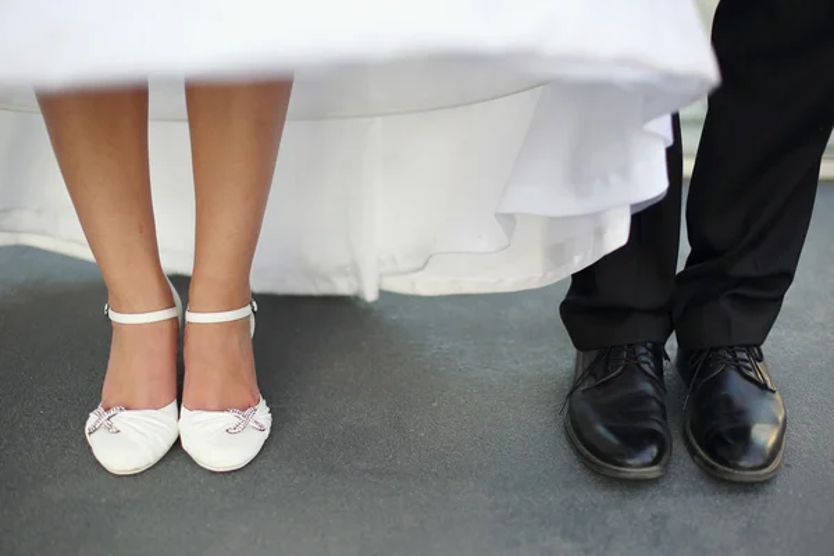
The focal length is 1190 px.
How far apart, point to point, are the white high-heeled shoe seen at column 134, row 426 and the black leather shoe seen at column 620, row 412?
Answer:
46.0 centimetres
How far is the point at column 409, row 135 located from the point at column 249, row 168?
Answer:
31.9 centimetres
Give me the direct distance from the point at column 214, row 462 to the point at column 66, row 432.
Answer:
17.1 centimetres
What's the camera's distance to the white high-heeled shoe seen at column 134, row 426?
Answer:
111.2 centimetres
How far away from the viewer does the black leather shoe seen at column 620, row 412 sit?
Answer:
112.9 centimetres
